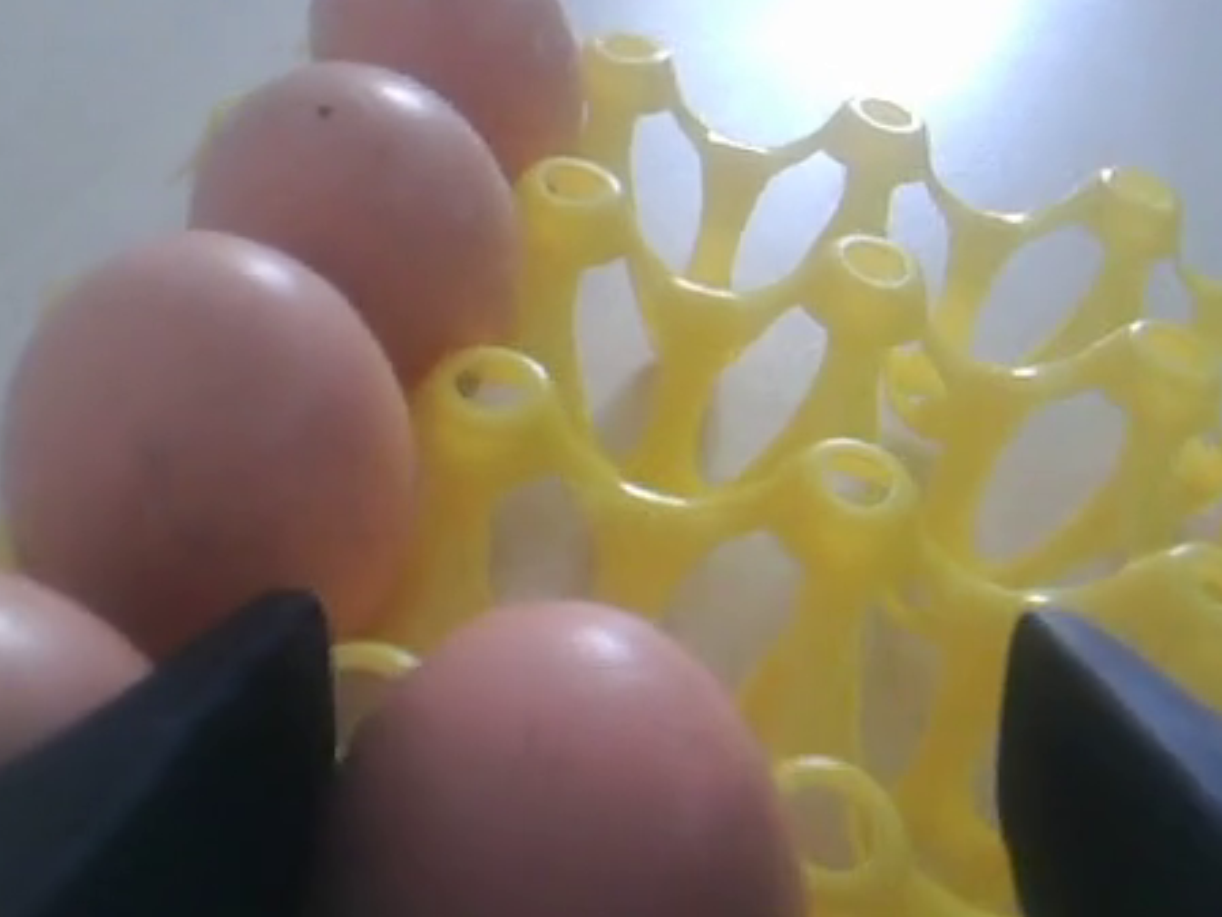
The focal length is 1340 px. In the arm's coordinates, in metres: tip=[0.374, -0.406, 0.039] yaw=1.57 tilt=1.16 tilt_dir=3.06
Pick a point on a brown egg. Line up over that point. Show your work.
Brown egg: at (548, 861)
Spot straight below the gripper: (710, 744)
Error right in the image ≈ -0.014 m
Error up in the image ≈ -0.019 m
Image right, in the arm's axes = (cos(yaw), sin(yaw)) = (cos(1.57), sin(1.57)) = (0.001, 1.000)
Image up, in the arm's axes = (-sin(yaw), cos(yaw)) = (-1.000, 0.001)
Move = error right · image right + error up · image up = -0.014 · (0.001, 1.000) + (-0.019) · (-1.000, 0.001) = (0.019, -0.014) m
New position = tip + move = (0.374, -0.406) + (0.019, -0.014) = (0.393, -0.420) m
Distance to move = √(0.019² + (-0.014)²) = 0.024 m
Lined up before the move (within 0.02 m)? 0.024 ≥ 0.02, so no
